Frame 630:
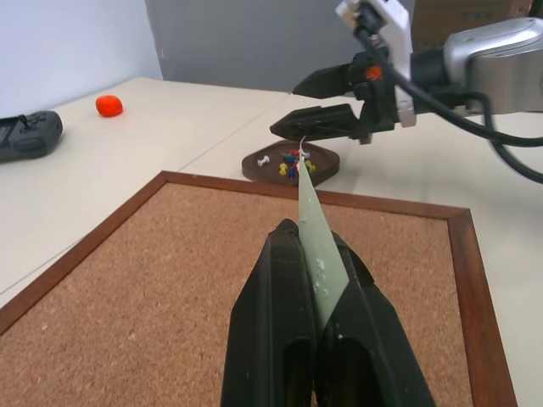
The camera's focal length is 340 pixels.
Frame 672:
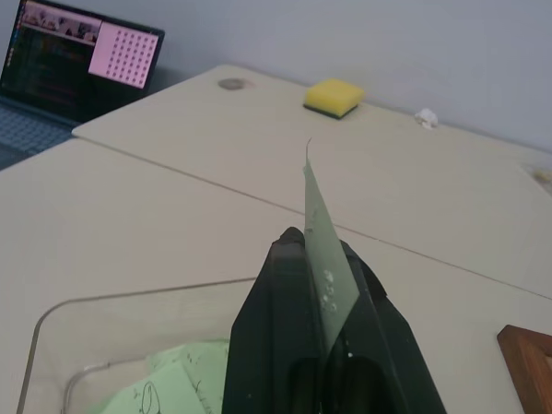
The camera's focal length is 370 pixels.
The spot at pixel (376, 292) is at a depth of 7.2 centimeters.
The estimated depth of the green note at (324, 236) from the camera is 7.9 centimeters.
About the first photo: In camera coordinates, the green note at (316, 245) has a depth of 7.6 centimeters.
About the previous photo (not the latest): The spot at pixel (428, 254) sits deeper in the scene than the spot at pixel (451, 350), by 6.0 centimeters.
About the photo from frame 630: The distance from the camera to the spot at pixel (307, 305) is 6.2 centimeters.
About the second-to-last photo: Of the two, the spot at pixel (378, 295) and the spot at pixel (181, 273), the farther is the spot at pixel (181, 273).
